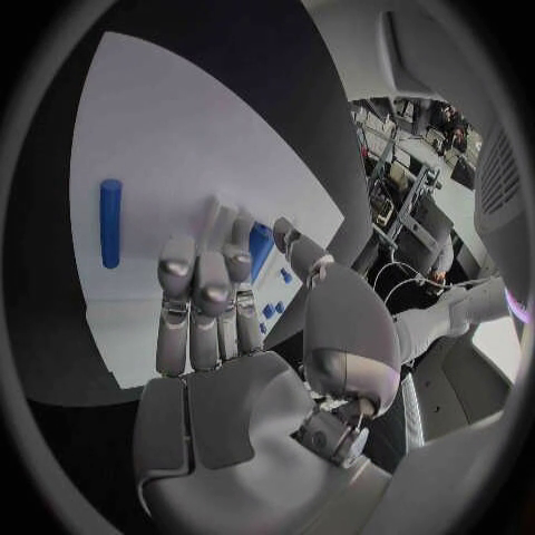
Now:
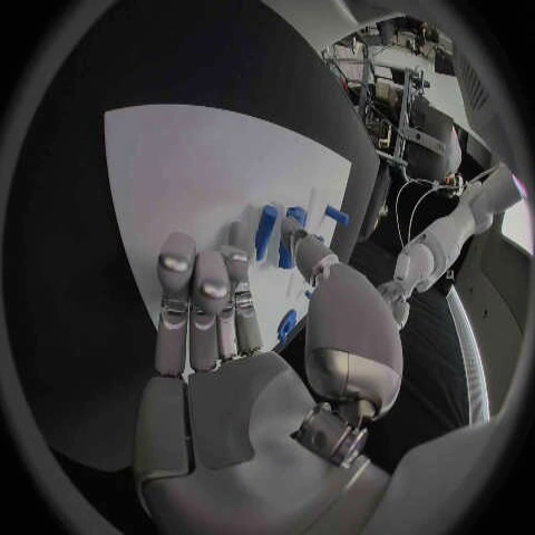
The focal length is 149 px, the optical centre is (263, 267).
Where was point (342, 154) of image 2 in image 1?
[337, 203]
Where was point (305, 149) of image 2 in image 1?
[300, 177]
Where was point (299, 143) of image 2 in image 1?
[295, 166]
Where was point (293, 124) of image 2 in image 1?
[295, 144]
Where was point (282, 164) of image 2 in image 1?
[269, 178]
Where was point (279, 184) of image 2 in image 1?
[259, 197]
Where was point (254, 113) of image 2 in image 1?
[256, 108]
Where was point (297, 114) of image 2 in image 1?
[302, 136]
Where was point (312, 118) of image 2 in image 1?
[318, 151]
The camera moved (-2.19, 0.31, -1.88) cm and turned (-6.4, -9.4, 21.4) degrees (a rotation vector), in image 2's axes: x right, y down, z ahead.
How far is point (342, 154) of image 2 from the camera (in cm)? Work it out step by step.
Same point in image 1: (337, 203)
Lens distortion: too large to triangulate
Depth by eye ≈ 23.3 cm
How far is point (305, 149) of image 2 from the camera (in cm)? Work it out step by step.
Same point in image 1: (300, 177)
Lens distortion: too large to triangulate
Depth by eye ≈ 16.1 cm
